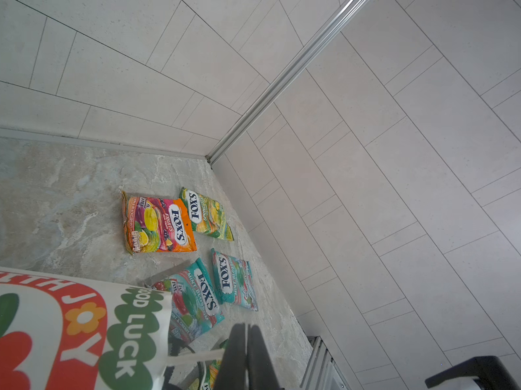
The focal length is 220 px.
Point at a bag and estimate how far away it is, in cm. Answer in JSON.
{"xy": [157, 225], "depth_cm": 48.5}
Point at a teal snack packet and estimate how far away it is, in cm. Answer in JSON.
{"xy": [231, 269], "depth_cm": 60.9}
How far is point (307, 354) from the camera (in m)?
0.655
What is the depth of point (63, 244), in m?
0.356
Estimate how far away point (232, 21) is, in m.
0.478
